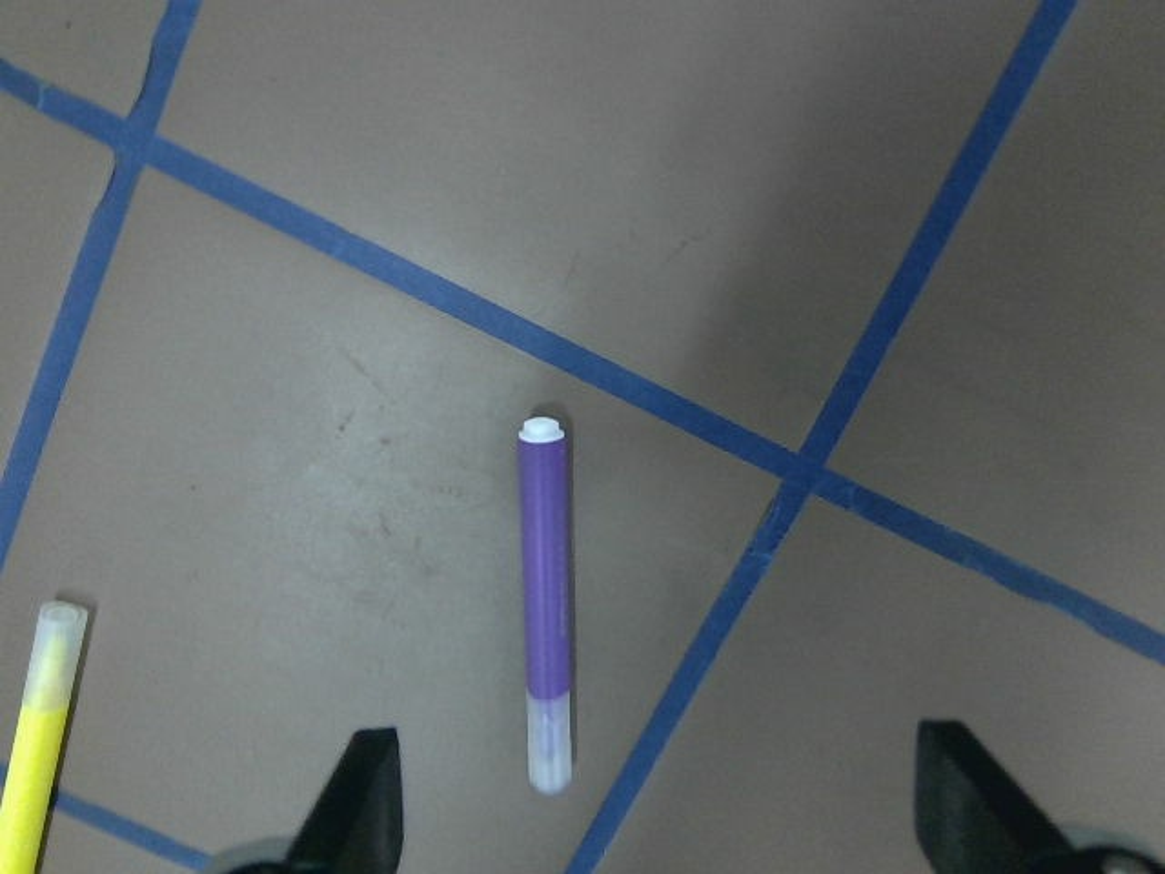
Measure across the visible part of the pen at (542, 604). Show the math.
True span ≈ 1.7 cm
Edges: (523, 605), (572, 603)
Span in the image = √((572 - 523)² + (605 - 603)²) = 49 px
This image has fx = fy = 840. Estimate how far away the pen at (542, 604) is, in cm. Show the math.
Depth = focal length · true span / span in the image = 840 · 1.7 / 49 = 29.1 cm
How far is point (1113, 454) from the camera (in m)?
0.284
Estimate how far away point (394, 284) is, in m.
0.276
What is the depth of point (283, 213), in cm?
27.2
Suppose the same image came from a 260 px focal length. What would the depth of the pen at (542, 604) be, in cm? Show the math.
Depth = focal length · true span / span in the image = 260 · 1.7 / 49 = 9.0 cm
